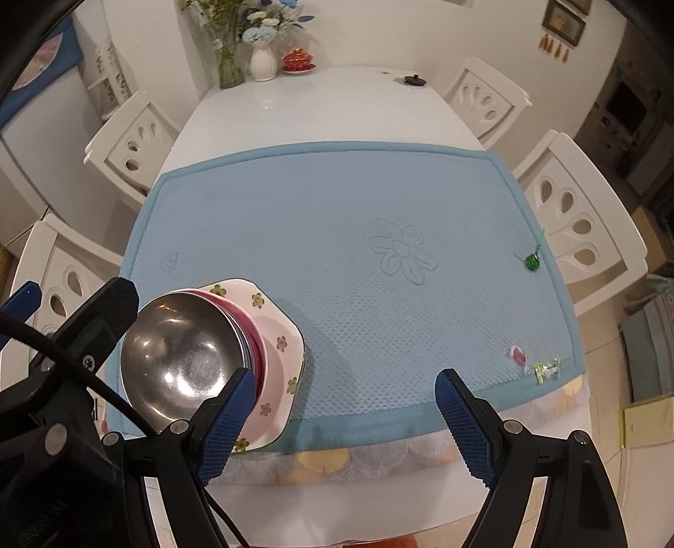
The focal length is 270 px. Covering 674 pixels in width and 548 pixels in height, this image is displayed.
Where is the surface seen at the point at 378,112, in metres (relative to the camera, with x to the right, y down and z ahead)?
(0.097, -0.397, 0.559)

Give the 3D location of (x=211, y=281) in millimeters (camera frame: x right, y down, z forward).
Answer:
(-166, 7, 325)

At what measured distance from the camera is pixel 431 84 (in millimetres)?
799

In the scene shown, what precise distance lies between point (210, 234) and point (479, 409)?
1.276ft

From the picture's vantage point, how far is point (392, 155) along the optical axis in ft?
1.476

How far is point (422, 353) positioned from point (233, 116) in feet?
2.228

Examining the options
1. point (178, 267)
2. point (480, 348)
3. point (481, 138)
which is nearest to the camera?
point (480, 348)

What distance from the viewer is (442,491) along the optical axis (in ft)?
0.688

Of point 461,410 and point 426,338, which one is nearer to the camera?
point 461,410

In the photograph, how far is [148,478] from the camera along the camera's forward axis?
197mm

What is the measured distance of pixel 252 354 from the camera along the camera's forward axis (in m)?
0.181

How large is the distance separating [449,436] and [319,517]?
6.87 inches

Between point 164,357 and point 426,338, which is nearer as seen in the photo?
point 164,357

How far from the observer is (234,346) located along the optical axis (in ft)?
0.564

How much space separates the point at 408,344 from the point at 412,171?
0.303m

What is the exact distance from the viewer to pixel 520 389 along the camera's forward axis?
257 mm

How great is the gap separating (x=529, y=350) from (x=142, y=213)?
670 mm

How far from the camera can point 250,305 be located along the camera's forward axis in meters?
0.273

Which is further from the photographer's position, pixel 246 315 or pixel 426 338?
pixel 426 338

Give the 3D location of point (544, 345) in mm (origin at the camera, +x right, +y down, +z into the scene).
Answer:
(296, 93, 283)

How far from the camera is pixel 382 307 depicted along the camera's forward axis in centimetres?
31.2

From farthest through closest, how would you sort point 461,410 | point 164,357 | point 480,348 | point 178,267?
1. point 178,267
2. point 480,348
3. point 164,357
4. point 461,410

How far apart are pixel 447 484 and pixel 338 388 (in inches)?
7.09
